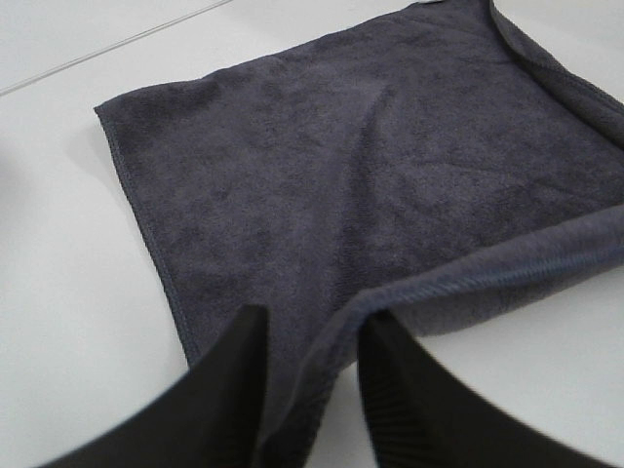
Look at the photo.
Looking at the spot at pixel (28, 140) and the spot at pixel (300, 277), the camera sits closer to the spot at pixel (300, 277).
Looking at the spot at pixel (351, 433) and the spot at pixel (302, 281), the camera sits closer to the spot at pixel (351, 433).
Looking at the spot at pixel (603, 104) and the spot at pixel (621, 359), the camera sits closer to the spot at pixel (621, 359).
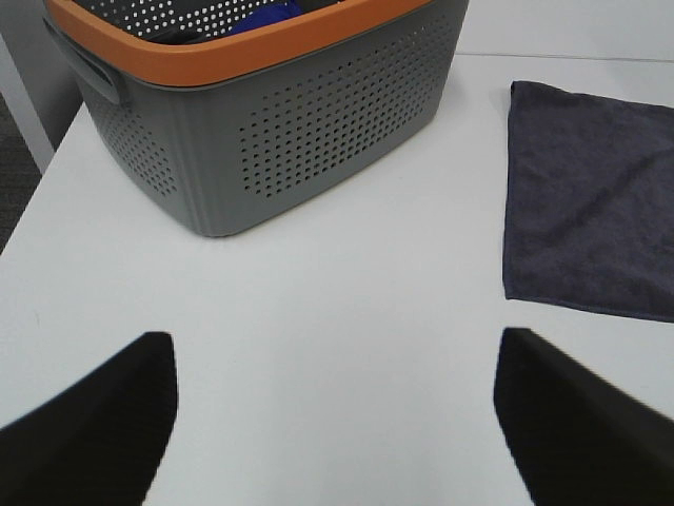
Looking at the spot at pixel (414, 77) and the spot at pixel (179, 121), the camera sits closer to the spot at pixel (179, 121).
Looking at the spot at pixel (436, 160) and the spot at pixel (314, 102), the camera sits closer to the spot at pixel (314, 102).
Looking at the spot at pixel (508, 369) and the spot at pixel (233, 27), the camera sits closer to the spot at pixel (508, 369).
